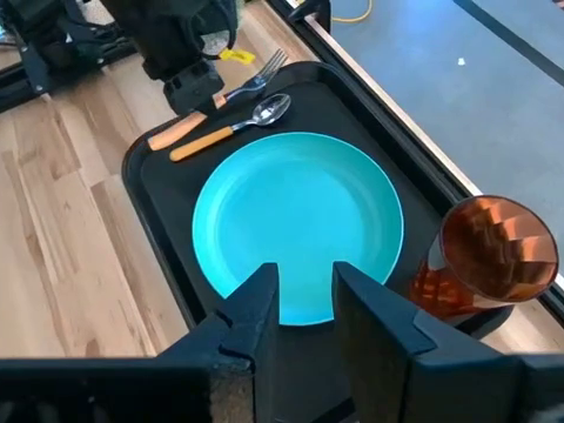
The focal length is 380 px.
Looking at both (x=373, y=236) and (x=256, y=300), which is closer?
(x=256, y=300)

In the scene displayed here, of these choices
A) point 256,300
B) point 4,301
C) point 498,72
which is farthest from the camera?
point 498,72

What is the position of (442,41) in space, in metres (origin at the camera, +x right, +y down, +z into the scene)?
(0.763, -0.809, 1.827)

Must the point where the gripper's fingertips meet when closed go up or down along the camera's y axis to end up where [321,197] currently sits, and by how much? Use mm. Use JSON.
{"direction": "up", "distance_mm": 37}

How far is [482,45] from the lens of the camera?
1796 millimetres

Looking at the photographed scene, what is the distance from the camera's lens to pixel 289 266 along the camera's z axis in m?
0.472

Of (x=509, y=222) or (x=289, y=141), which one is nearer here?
(x=509, y=222)

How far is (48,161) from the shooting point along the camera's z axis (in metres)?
0.571

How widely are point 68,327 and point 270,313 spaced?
18.80 inches

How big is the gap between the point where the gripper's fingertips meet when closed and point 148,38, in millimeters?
351

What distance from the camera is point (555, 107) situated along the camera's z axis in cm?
160.6

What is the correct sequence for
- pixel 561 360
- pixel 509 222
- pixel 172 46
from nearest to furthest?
pixel 561 360, pixel 509 222, pixel 172 46

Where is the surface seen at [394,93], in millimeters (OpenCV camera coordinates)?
(497, -524, 1702)

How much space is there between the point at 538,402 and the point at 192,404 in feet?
0.109

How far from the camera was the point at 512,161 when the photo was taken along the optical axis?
149.6 cm

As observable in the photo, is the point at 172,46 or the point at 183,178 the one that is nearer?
the point at 172,46

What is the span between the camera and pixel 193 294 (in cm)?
46.5

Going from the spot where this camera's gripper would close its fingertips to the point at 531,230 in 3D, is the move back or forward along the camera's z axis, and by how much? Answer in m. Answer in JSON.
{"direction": "forward", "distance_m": 0.208}

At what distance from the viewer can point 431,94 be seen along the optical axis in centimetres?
168.0

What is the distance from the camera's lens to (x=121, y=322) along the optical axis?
1.500 feet

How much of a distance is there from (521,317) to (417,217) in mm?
160

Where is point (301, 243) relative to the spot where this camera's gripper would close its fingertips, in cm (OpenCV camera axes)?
(1.7, 2.2, 37.6)

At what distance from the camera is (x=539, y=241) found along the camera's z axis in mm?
314

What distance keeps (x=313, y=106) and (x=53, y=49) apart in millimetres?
423

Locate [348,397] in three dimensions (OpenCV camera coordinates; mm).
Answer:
(71, 200, 409)

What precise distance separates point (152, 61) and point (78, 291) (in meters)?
0.300

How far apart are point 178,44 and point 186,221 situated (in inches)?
8.82
